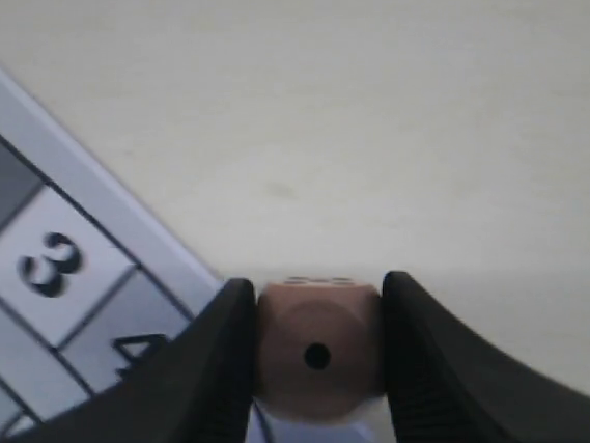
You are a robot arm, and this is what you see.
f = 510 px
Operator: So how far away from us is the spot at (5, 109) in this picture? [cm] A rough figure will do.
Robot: Estimated at 20 cm.
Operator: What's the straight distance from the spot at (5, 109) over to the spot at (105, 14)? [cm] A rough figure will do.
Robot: Roughly 5 cm.
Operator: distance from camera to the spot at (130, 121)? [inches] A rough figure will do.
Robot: 8 in, roughly.
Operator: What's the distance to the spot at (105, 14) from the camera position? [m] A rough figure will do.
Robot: It's about 0.20 m away.
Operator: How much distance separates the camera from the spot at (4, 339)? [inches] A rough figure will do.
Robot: Depth: 8 in.
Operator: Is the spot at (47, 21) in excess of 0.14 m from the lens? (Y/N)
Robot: Y
